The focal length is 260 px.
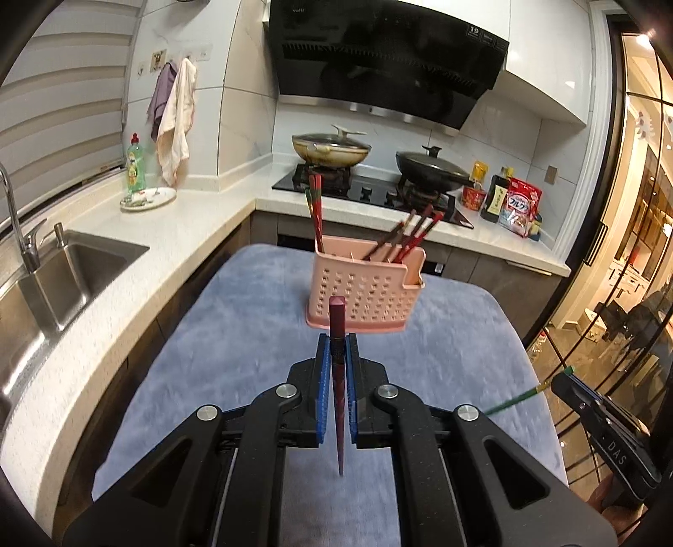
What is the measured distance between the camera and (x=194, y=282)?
1.603 feet

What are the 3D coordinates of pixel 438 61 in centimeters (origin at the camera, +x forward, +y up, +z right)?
(66.0, 77.9, 37.2)

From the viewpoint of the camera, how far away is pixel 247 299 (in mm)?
463

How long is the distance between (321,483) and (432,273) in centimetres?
79.2

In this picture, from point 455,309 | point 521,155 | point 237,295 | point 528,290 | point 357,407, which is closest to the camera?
point 357,407

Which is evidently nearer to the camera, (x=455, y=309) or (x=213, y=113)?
(x=455, y=309)

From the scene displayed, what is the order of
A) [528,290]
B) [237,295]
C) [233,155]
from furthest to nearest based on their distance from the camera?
[528,290], [233,155], [237,295]

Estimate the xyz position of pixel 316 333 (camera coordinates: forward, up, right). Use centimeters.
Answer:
(42.7, -10.0, -3.4)

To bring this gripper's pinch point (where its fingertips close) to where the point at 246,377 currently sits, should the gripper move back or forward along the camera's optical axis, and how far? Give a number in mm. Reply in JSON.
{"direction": "forward", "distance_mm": 198}

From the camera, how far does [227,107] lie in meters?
0.645

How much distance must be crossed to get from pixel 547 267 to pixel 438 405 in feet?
2.887

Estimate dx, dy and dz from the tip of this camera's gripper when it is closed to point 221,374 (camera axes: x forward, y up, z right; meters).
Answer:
(0.192, -0.109, -0.165)

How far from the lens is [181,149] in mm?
636

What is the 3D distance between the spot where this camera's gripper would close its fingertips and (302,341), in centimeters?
29.0

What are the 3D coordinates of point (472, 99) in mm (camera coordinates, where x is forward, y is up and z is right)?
(833, 761, 593)

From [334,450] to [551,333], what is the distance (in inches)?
50.28

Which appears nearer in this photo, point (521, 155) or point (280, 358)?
point (280, 358)

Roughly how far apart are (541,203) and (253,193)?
4.513 feet

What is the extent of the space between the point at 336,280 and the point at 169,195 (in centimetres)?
66.1

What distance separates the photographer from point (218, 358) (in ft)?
1.123

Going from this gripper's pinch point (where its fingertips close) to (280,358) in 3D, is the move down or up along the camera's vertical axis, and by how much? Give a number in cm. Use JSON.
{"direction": "down", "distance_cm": 9.4}

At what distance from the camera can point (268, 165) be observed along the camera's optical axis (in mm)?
1176

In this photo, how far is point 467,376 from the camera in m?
0.390

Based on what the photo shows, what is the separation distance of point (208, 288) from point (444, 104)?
3.815ft

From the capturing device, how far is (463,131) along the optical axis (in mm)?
1077

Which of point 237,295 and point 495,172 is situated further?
point 495,172

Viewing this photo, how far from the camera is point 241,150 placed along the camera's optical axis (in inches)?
33.99
